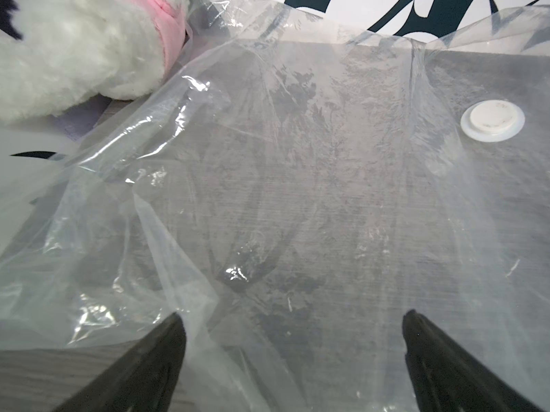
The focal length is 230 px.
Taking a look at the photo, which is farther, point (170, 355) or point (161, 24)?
point (161, 24)

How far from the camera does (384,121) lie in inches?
10.78

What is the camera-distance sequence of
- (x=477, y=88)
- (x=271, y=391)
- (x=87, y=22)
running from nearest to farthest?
(x=271, y=391), (x=87, y=22), (x=477, y=88)

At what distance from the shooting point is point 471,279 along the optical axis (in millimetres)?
177

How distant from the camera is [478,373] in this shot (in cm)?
6.2

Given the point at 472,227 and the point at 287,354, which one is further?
the point at 472,227

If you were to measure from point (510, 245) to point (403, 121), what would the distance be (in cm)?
16.1

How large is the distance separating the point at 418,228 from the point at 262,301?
14.8cm

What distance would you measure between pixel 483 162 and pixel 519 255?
0.10 m

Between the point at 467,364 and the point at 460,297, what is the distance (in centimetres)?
13.9

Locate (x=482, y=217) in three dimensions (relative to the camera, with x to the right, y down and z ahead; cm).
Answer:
(18.9, 1.0, 20.2)

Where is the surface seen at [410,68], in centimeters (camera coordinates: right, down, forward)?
(20.5, -19.4, 33.6)

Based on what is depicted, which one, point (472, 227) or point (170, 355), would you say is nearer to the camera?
point (170, 355)

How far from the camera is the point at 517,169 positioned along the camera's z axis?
22.8 centimetres

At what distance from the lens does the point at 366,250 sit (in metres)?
0.19

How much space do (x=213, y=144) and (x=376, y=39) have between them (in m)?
0.34

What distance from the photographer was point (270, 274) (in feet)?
0.61

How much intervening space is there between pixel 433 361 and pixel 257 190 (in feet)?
0.59

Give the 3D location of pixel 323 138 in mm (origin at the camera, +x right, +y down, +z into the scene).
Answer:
(56, -72, 261)

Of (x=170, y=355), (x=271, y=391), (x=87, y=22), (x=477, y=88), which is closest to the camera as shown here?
(x=170, y=355)

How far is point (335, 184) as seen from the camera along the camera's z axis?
228 mm

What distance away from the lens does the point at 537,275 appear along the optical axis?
17.6 centimetres

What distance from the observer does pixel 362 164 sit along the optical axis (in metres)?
0.24
